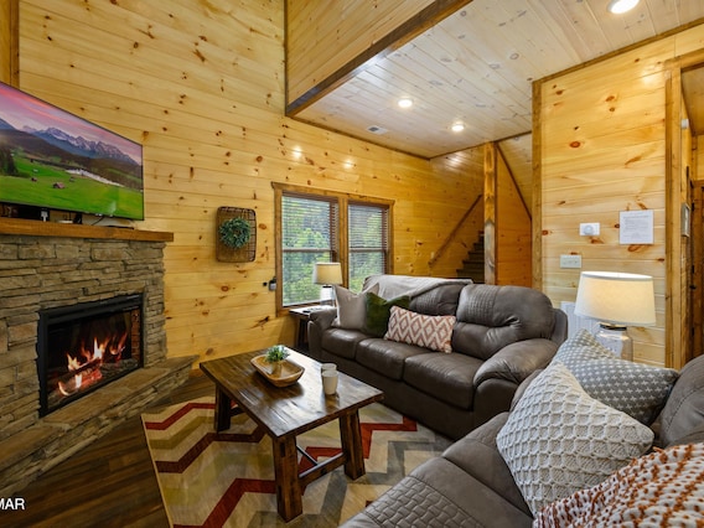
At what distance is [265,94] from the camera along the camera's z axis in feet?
12.4

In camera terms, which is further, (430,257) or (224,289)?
(430,257)

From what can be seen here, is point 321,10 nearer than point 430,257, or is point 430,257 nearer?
point 321,10

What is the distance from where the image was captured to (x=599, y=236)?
2554 millimetres

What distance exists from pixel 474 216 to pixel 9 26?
635cm

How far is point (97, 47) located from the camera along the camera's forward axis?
2844 mm

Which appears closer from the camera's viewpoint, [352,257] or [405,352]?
[405,352]

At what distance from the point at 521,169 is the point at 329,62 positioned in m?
3.08

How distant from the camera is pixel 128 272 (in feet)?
9.14

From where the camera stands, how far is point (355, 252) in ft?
15.4

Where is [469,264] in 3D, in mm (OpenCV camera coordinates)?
(2266, 11, 6123)

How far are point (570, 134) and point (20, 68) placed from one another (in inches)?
171

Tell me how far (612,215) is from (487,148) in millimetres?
2308

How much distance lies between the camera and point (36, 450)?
1.88m

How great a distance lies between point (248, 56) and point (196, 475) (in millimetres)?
3926

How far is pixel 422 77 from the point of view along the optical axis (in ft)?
9.48

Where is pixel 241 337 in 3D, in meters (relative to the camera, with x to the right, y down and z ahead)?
(-1.22, 0.82, 3.66)

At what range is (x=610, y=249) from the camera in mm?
2501

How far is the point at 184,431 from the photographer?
2.31 metres

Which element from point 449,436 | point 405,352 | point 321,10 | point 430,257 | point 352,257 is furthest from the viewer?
point 430,257

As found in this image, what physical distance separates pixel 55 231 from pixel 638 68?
421 cm

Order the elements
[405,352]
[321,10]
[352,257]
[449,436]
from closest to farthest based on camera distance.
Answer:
[449,436]
[405,352]
[321,10]
[352,257]

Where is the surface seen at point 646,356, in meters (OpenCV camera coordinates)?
(2.22, 0.69, 2.33)
